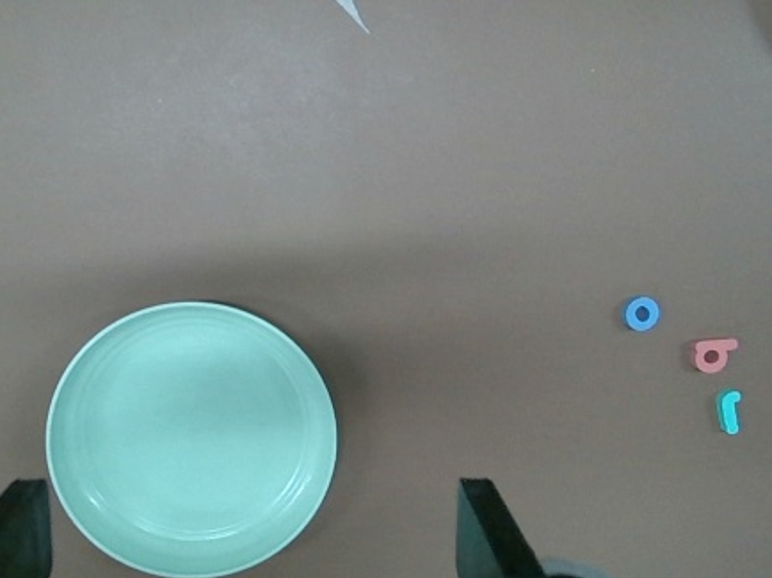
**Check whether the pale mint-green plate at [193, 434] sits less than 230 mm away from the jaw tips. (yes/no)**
no

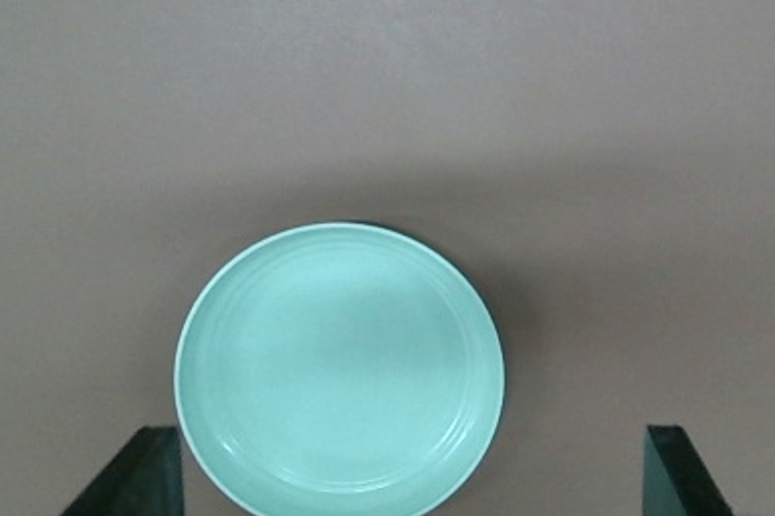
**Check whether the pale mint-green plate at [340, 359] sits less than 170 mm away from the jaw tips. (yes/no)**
no

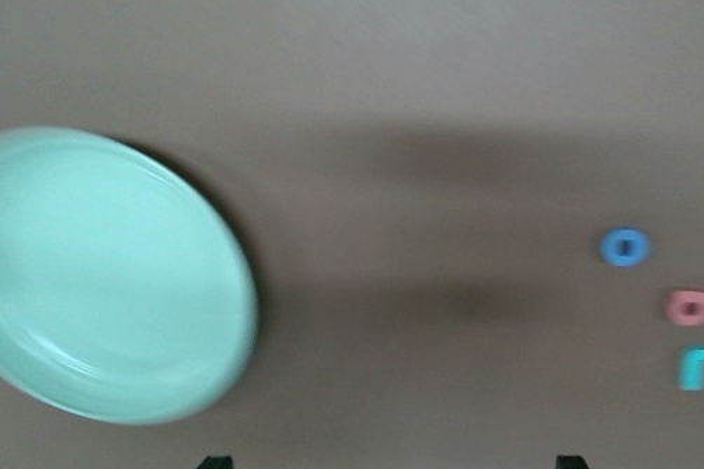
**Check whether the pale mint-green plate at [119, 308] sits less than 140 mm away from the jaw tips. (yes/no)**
no

